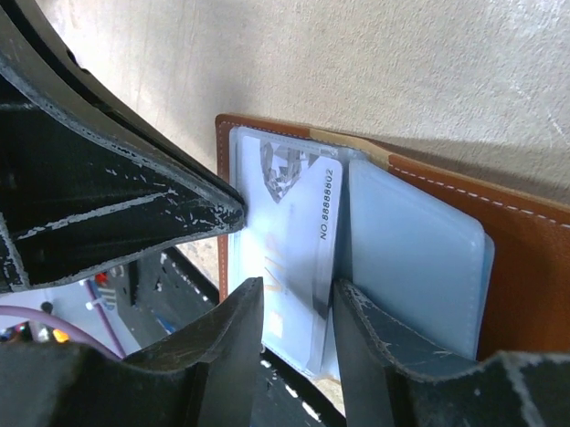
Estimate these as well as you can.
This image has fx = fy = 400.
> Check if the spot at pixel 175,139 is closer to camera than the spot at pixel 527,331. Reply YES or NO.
NO
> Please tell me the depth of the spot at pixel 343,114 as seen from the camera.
13.1 cm
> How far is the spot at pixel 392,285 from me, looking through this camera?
11.8 cm
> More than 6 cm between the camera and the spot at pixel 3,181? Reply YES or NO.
YES
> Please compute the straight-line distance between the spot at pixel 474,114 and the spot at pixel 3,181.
13.1 cm
